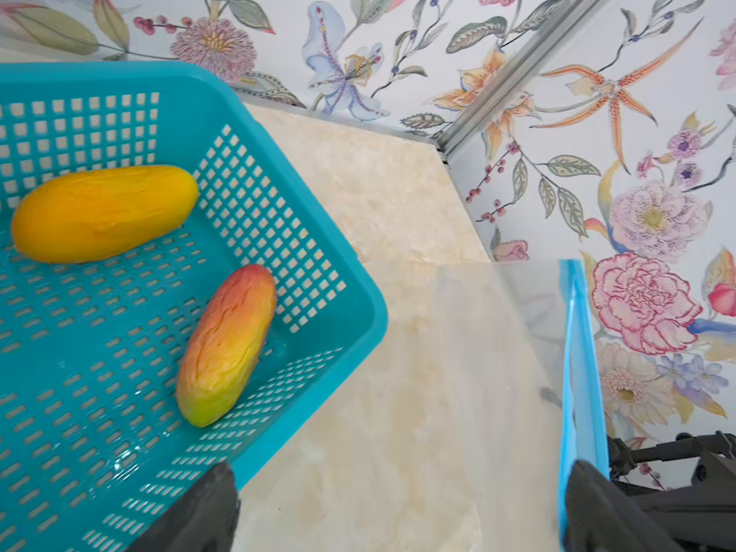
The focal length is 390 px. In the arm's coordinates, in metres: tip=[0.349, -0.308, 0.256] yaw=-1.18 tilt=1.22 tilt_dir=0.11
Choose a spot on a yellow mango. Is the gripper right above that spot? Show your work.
Yellow mango: at (97, 213)
Spot straight below the gripper: (171, 549)
Offset right in the image ≈ -0.115 m
Offset up in the image ≈ 0.171 m
Image right, in the arm's axes = (cos(yaw), sin(yaw)) = (cos(-1.18), sin(-1.18)) = (0.381, -0.925)
Image up, in the arm's axes = (-sin(yaw), cos(yaw)) = (0.925, 0.381)
Move = offset right × image right + offset up × image up = -0.115 × (0.381, -0.925) + 0.171 × (0.925, 0.381) = (0.114, 0.172) m
Goal = tip + move = (0.349, -0.308) + (0.114, 0.172) = (0.463, -0.136) m
Distance to move = √(0.114² + 0.172²) = 0.206 m
Lined up (within 0.02 m)? 0.206 ≥ 0.02, so no
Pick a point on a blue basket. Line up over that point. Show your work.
Blue basket: at (27, 448)
Spot straight below the gripper: (171, 549)
Offset right in the image ≈ -0.093 m
Offset up in the image ≈ 0.043 m
Image right, in the arm's axes = (cos(yaw), sin(yaw)) = (cos(-1.18), sin(-1.18)) = (0.381, -0.925)
Image up, in the arm's axes = (-sin(yaw), cos(yaw)) = (0.925, 0.381)
Move = offset right × image right + offset up × image up = -0.093 × (0.381, -0.925) + 0.043 × (0.925, 0.381) = (0.004, 0.102) m
Goal = tip + move = (0.349, -0.308) + (0.004, 0.102) = (0.353, -0.206) m
Distance to move = √(0.004² + 0.102²) = 0.102 m
Already lined up (within 0.02 m)? 0.102 ≥ 0.02, so no
